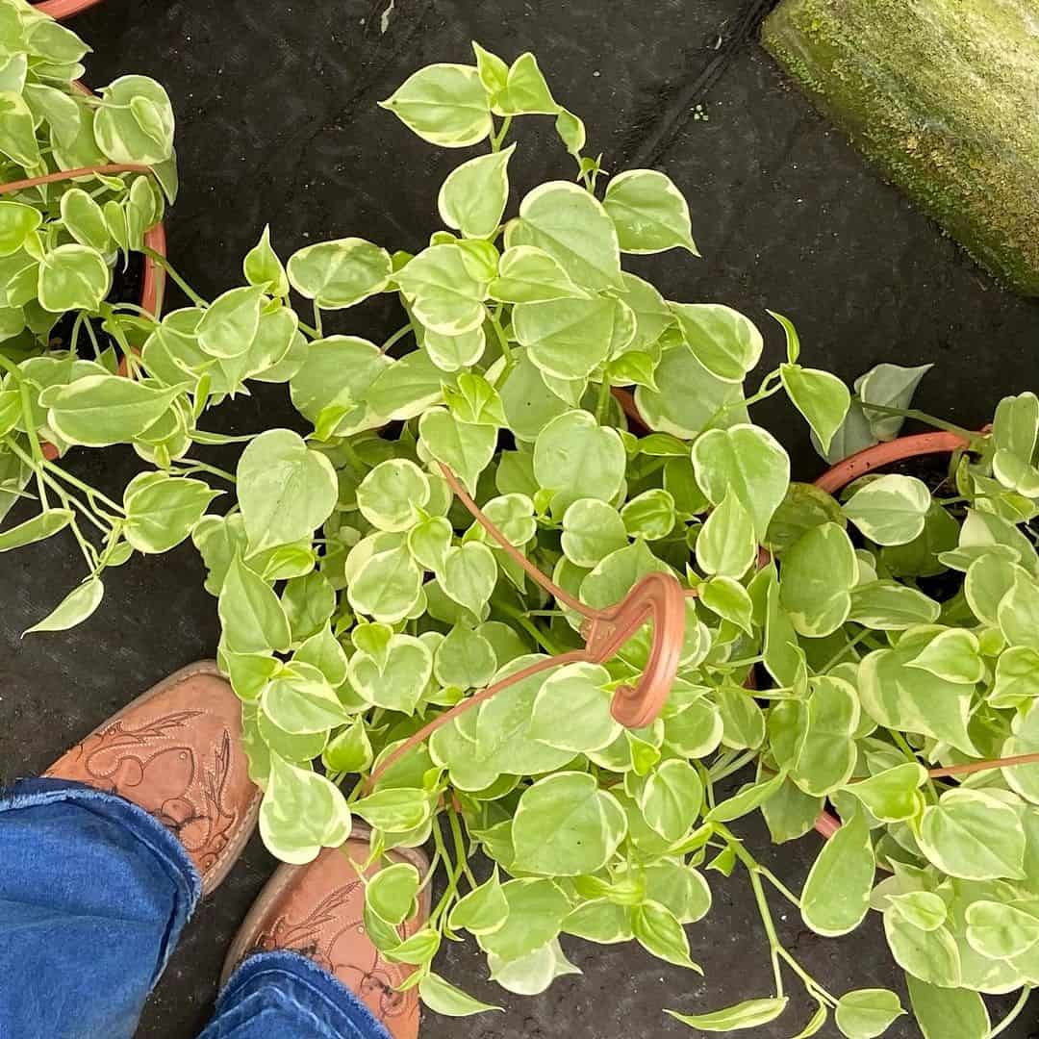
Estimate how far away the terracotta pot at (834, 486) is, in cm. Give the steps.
Edge pixels: (952, 431), (816, 829)
Physical span ≈ 37.9 cm
Span in the image = sqrt((952 - 816)^2 + (829 - 431)^2) = 421 px
Focal length ≈ 1060 px
Depth = focal length * physical span / span in the image = 1060 * 37.9 / 421 = 95.4 cm
